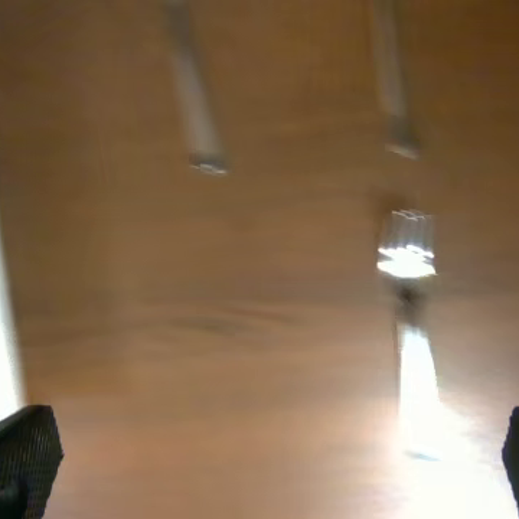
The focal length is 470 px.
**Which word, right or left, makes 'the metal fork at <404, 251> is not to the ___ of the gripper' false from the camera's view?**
right

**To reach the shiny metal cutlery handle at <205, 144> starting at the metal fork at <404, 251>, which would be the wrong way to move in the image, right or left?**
right

